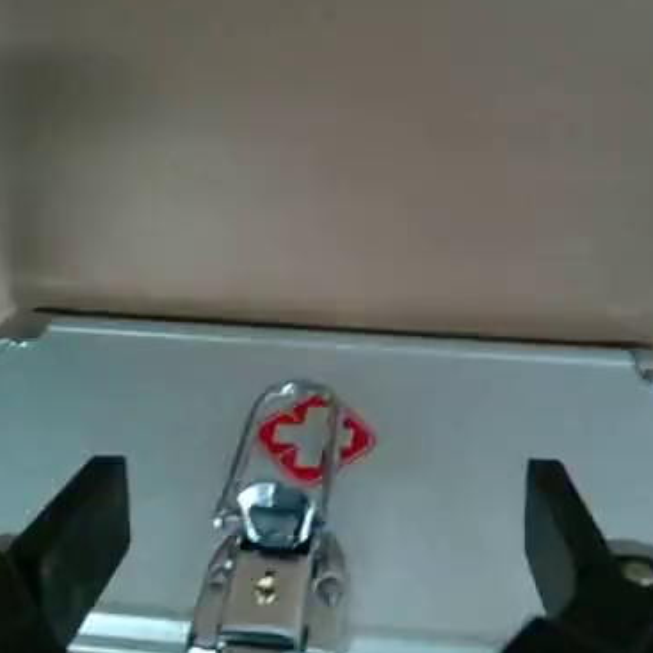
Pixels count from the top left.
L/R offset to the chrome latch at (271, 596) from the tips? Maybe 1.3 cm to the left.
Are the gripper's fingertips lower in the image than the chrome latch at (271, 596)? No.
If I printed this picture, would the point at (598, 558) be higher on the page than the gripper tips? No.
